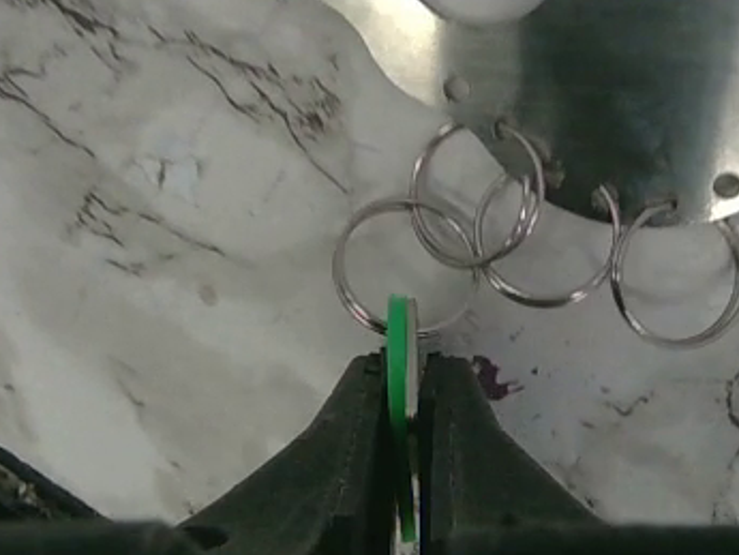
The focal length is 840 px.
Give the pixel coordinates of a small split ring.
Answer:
(403,266)

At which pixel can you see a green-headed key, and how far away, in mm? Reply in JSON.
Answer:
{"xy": [399, 328], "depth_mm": 124}

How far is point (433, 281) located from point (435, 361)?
0.047 ft

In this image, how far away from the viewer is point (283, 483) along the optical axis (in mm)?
89

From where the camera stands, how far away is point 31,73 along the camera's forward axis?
0.148 metres

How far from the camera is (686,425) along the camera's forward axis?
148mm

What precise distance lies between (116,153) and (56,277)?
0.105 feet

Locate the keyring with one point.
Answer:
[620,268]

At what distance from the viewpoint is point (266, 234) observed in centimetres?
15.1

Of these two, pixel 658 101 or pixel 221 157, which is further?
pixel 221 157

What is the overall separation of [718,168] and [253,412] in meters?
0.101

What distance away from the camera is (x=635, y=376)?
14.6cm

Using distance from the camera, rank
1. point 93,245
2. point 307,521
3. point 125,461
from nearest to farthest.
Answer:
1. point 307,521
2. point 93,245
3. point 125,461

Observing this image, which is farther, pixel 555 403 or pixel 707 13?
pixel 555 403

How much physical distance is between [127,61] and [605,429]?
0.346ft

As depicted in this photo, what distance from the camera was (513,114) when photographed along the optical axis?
12.8 centimetres

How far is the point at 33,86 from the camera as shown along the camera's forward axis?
0.489 feet

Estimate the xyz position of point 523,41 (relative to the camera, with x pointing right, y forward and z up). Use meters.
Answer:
(0.023, 0.123, 0.035)

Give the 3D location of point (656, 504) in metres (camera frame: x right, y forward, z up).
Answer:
(0.056, 0.158, -0.044)

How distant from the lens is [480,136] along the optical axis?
0.132 meters
